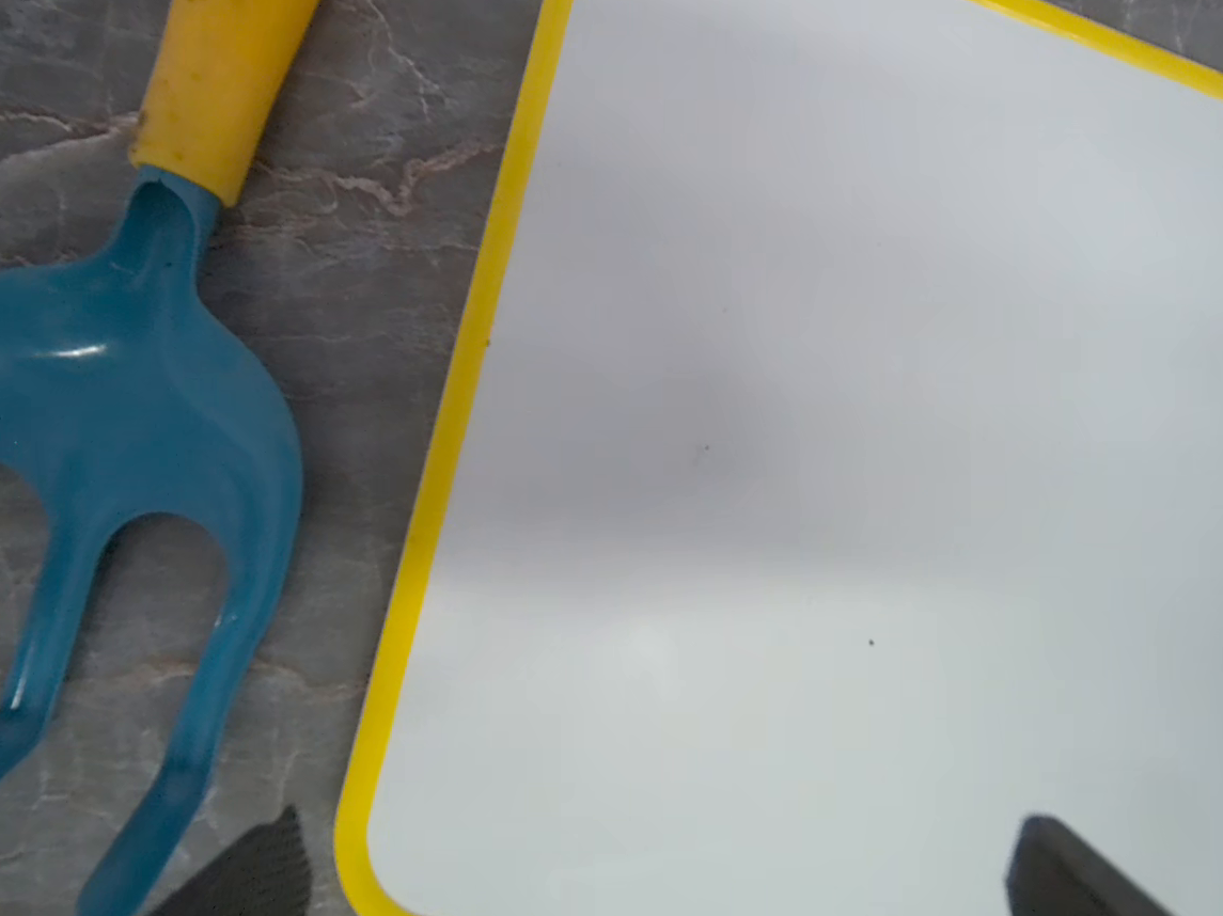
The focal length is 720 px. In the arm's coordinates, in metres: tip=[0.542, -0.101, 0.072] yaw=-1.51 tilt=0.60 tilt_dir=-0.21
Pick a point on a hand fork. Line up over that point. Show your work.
Hand fork: at (80, 446)
Going straight down, the gripper lands at: (593, 757)
Offset right in the image ~ -0.092 m
Offset up in the image ~ 0.056 m
Image right, in the arm's axes = (cos(yaw), sin(yaw)) = (cos(-1.51), sin(-1.51)) = (0.061, -0.998)
Image up, in the arm's axes = (-sin(yaw), cos(yaw)) = (0.998, 0.061)
Move = offset right * image right + offset up * image up = -0.092 * (0.061, -0.998) + 0.056 * (0.998, 0.061) = (0.050, 0.095) m
Target = tip + move = (0.542, -0.101) + (0.050, 0.095) = (0.592, -0.006) m
Length of the move = sqrt(0.050**2 + 0.095**2) = 0.107 m
Lined up before the move (within 0.02 m)? 0.107 >= 0.02, so no
